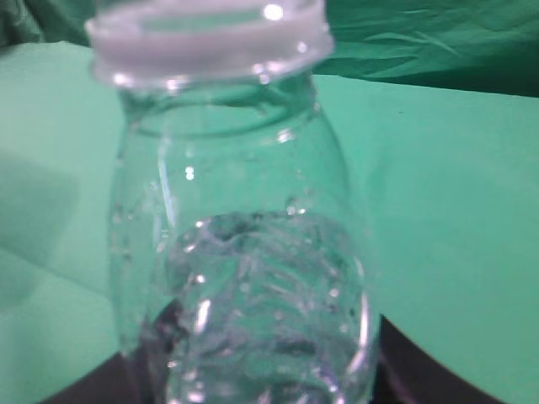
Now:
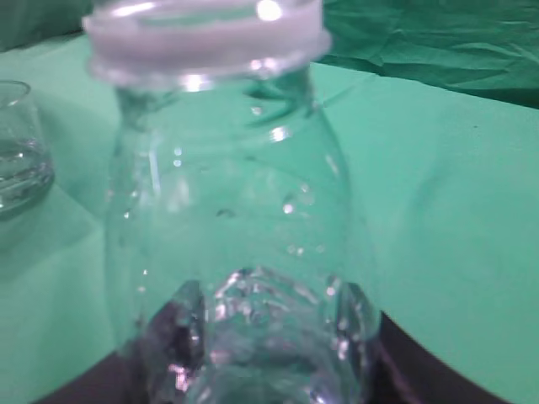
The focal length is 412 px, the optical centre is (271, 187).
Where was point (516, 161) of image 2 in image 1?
[446, 138]
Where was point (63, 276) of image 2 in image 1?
[20, 340]
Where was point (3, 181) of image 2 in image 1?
out of view
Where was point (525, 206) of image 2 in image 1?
[466, 178]
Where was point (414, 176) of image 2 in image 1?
[362, 166]
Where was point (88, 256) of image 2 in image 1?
[42, 312]
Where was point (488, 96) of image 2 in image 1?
[403, 82]
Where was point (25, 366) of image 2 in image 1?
out of view
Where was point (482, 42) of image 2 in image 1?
[391, 32]
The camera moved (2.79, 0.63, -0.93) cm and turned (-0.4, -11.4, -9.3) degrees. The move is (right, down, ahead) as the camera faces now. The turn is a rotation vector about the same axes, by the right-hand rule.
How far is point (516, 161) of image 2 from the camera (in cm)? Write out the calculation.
Same point in image 1: (446, 138)
Lens distortion: small
Corrected for the turn = (446, 138) rotated by (0.4, 11.4, 9.3) degrees = (560, 169)
Disparity in x = 560 - 516 = 44 px
Pixels from centre = 560 - 271 = 289 px
Depth = (focal length · move right - pixels from centre · move ahead) / disparity = (412 · 2.79 - 289 · (-0.93)) / 44 = (1149.48 - (-268.77)) / 44 = 1418.25 / 44 = 32.2 cm
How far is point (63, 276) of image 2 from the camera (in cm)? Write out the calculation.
Same point in image 1: (20, 340)
Lens distortion: small
Corrected for the turn = (20, 340) rotated by (0.4, 11.4, 9.3) degrees = (103, 290)
Disparity in x = 103 - 63 = 40 px
Pixels from centre = 103 - 271 = -168 px
Depth = (focal length · move right - pixels from centre · move ahead) / disparity = (412 · 2.79 - (-168) · (-0.93)) / 40 = (1149.48 - 156.24) / 40 = 993.24 / 40 = 24.8 cm
